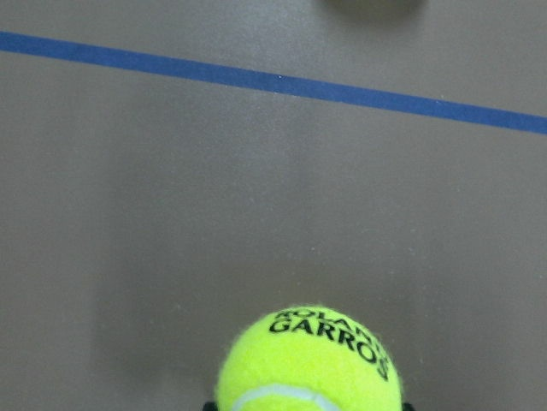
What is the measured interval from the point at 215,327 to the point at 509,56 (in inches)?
8.57

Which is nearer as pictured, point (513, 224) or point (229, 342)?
point (229, 342)

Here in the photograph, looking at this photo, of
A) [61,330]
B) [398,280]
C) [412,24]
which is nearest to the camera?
[61,330]

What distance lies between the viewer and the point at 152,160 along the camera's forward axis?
192 mm

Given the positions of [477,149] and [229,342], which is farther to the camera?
[477,149]

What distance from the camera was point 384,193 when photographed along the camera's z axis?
201mm

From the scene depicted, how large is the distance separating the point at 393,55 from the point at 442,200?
83mm

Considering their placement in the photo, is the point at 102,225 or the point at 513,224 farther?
the point at 513,224

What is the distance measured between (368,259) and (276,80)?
0.10 metres

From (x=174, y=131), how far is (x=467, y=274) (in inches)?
6.43

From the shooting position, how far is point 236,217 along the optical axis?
0.627 feet

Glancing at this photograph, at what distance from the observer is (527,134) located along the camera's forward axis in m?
0.22

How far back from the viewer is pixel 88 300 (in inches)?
6.99

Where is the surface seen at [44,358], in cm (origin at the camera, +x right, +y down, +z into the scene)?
(-10.0, 6.7, 17.2)

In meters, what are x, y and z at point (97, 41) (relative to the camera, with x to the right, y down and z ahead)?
(-0.089, -0.082, 0.200)

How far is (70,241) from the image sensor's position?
181 millimetres

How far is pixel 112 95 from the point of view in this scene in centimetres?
19.6

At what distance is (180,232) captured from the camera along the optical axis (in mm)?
187

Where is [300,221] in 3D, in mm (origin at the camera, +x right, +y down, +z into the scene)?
(13, 8, 194)

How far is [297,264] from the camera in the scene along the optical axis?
190mm

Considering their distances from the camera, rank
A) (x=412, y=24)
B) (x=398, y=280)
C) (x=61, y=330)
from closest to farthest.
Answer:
(x=61, y=330), (x=398, y=280), (x=412, y=24)

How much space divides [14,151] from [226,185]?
0.331 feet

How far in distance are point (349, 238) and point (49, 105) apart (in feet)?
0.53
